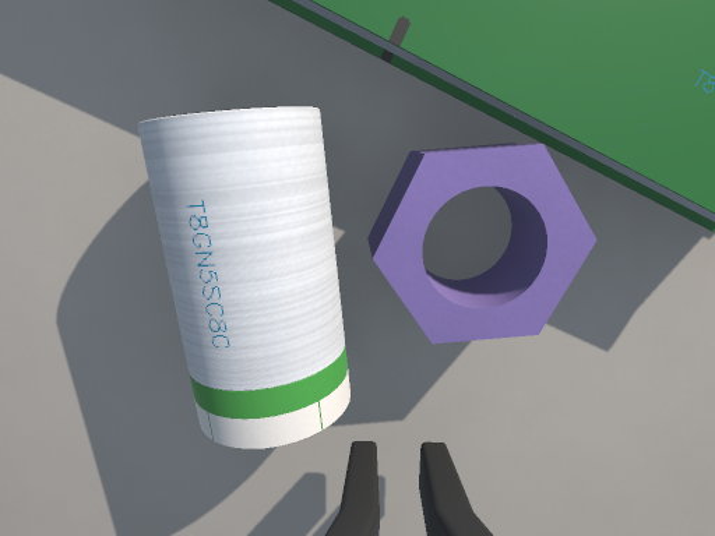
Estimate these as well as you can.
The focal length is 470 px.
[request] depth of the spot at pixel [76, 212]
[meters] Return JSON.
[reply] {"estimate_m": 0.108}
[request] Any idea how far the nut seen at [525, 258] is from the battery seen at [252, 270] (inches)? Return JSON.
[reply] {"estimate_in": 2.3}
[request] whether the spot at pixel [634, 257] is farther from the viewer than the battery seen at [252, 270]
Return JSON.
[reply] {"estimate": true}
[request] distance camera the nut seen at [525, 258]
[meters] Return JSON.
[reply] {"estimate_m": 0.102}
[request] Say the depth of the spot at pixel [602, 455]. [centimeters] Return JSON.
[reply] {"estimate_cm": 13.0}
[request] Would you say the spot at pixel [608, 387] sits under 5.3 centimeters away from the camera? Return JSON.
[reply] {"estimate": false}
